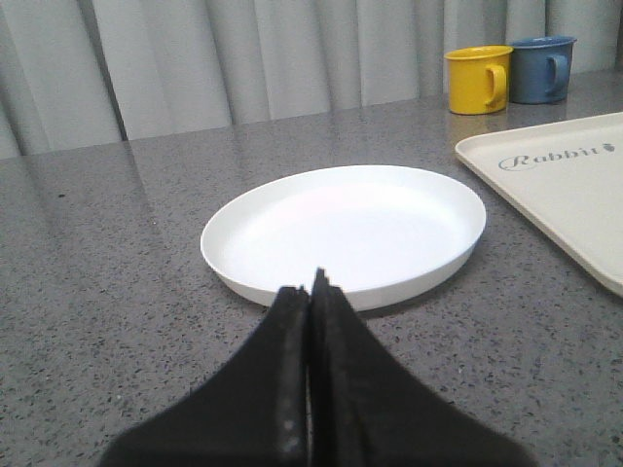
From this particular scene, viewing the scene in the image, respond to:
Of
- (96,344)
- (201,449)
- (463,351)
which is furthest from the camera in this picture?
(96,344)

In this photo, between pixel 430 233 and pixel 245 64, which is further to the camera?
pixel 245 64

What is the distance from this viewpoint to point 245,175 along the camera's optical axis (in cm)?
49.4

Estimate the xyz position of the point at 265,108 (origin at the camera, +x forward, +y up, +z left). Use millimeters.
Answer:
(711, 154, 70)

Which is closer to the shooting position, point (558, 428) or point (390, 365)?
point (390, 365)

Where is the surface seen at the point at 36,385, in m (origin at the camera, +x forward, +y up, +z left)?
(0.237, -0.086, 0.136)

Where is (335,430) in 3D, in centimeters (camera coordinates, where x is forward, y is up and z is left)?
(6.9, -3.1, -0.3)

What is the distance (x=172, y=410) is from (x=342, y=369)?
1.04 inches

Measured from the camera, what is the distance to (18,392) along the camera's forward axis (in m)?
0.23

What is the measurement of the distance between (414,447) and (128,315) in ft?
0.85

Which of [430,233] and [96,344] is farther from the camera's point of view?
[430,233]

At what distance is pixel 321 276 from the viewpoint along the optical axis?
0.12 metres

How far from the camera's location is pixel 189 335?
257 millimetres

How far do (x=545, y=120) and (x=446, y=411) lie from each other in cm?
53.3

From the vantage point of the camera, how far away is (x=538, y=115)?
0.55 meters

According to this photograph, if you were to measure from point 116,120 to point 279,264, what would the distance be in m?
0.50

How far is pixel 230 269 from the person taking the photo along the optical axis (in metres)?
0.31

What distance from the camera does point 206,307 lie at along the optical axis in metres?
0.28

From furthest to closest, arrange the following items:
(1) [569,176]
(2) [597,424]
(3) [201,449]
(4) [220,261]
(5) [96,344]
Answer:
1. (1) [569,176]
2. (4) [220,261]
3. (5) [96,344]
4. (2) [597,424]
5. (3) [201,449]

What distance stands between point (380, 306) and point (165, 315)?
4.86 inches

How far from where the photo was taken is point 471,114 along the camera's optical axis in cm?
58.4

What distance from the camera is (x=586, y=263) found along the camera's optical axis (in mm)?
254

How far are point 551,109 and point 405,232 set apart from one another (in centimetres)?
34.7
